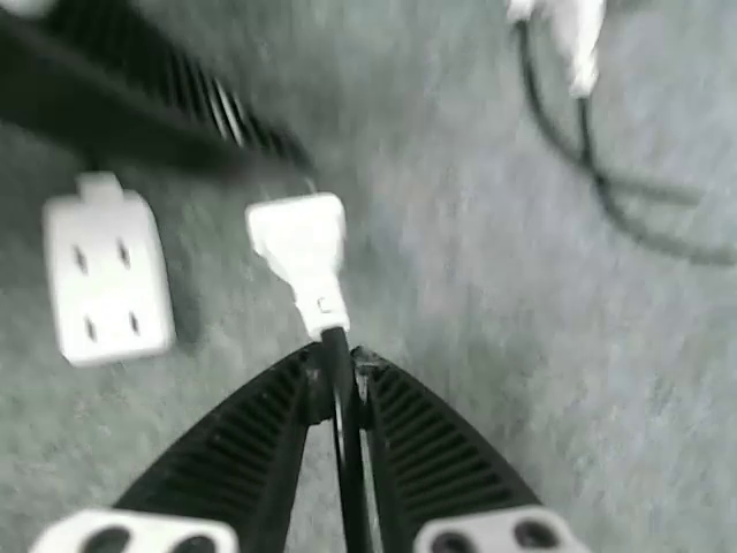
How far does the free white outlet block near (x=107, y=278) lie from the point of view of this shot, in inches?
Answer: around 6.5 inches
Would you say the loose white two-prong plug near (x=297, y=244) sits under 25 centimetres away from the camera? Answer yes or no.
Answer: yes
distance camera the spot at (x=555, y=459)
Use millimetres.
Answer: around 232 millimetres
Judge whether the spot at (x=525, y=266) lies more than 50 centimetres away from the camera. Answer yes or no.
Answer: no
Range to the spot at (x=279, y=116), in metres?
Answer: around 0.197 metres
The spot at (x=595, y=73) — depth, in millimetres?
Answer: around 231 millimetres
